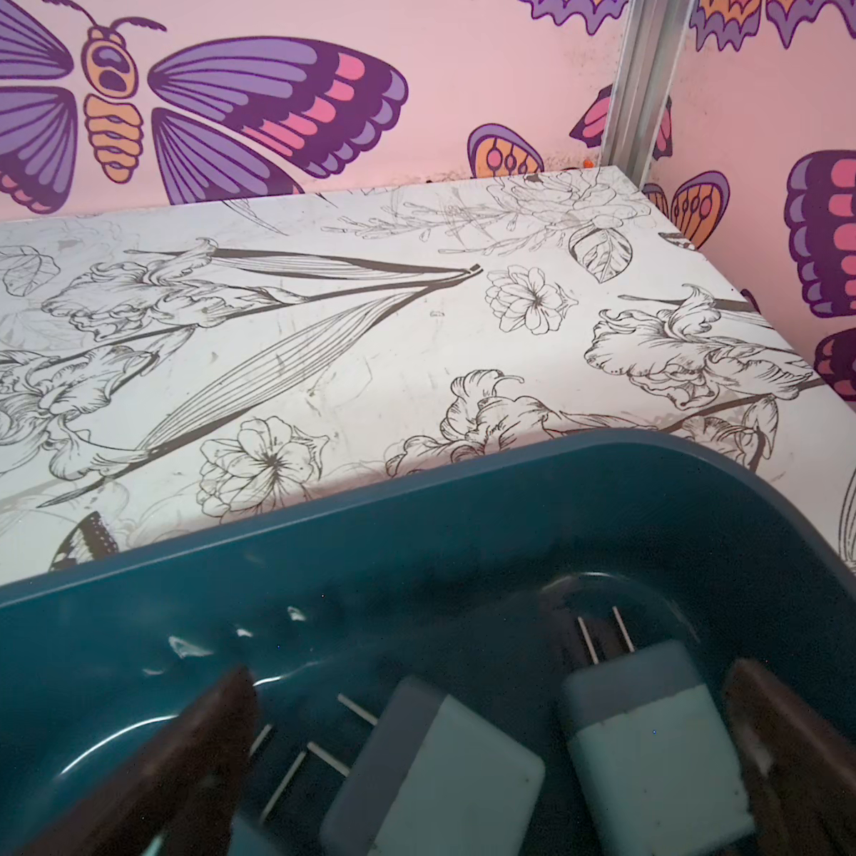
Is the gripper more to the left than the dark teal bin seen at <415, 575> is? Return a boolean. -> False
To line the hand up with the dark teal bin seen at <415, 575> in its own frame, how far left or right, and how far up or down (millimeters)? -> left 27, then down 26
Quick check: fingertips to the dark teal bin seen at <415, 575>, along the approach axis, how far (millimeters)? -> 58
